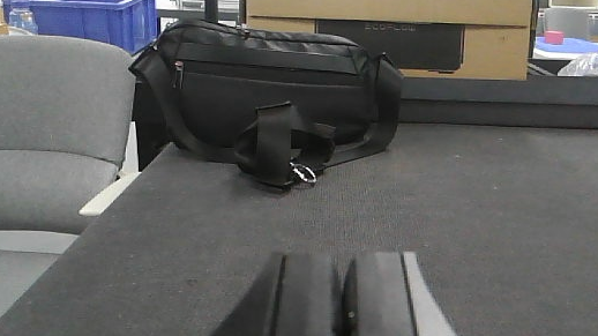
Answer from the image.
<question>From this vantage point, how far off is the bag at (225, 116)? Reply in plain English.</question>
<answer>From the viewpoint of this photo, the bag at (225, 116) is 74.6 centimeters away.</answer>
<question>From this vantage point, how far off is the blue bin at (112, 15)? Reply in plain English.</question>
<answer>From the viewpoint of this photo, the blue bin at (112, 15) is 139.5 centimeters away.</answer>
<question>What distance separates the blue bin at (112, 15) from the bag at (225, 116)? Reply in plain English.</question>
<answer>The estimated distance from the bag at (225, 116) to the blue bin at (112, 15) is 79.9 centimeters.</answer>
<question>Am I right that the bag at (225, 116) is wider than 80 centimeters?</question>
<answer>no</answer>
